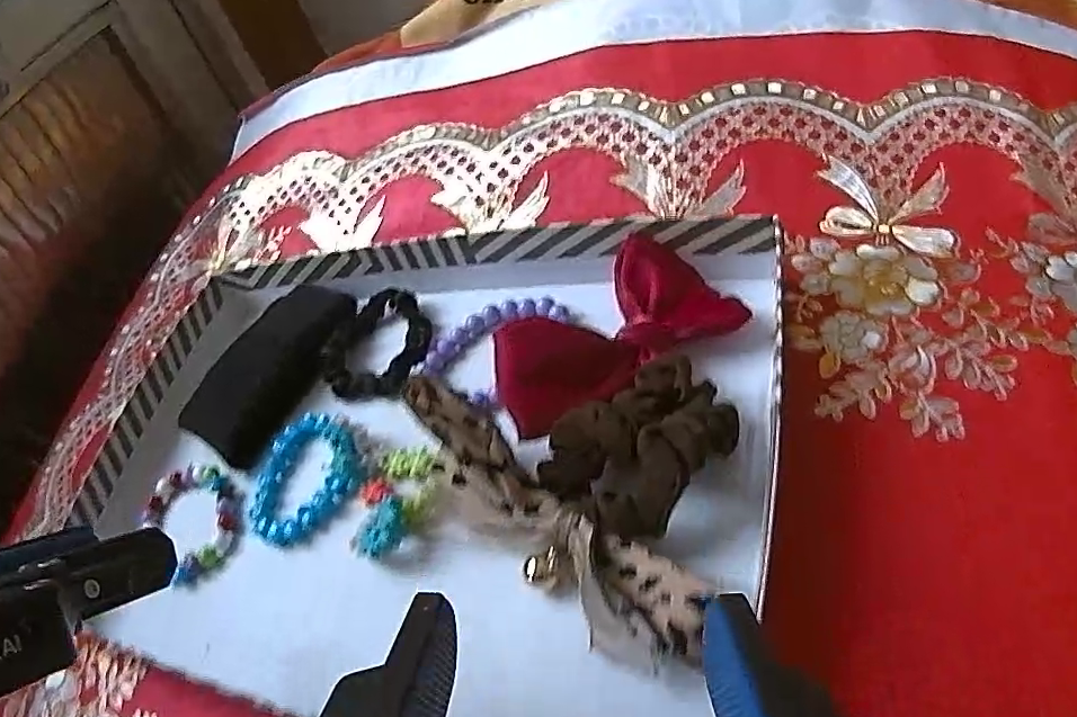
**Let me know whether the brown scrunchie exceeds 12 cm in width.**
No

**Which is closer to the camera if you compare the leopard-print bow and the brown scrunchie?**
The leopard-print bow sits closer.

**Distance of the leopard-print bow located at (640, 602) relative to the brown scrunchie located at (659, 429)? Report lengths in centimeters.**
roughly 6.0 cm

